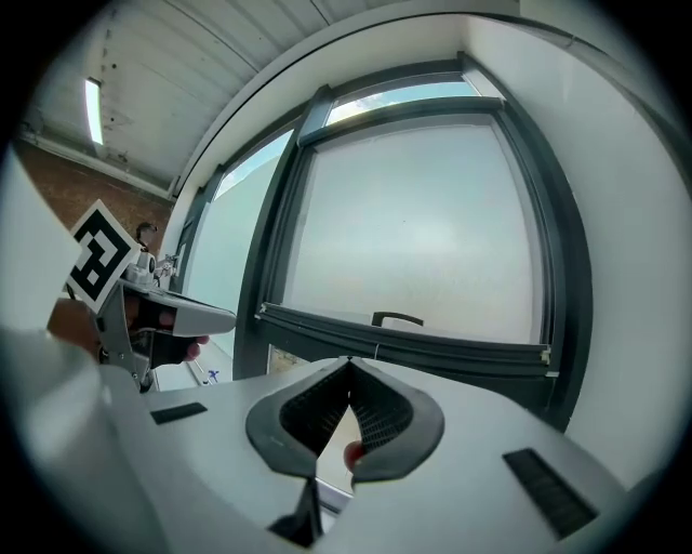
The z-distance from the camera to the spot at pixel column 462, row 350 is 27.2 cm.
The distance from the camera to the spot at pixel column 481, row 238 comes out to 34.3 cm.
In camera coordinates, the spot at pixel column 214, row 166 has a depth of 153.0 cm.
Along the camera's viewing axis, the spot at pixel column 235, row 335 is 52.6 cm out.
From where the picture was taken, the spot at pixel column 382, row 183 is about 49.8 cm away.
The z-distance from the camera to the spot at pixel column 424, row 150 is 45.0 cm.
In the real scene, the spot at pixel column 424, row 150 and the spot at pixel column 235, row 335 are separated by 95.8 cm, point to point.
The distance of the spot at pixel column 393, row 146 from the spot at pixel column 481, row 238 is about 46.4 cm.
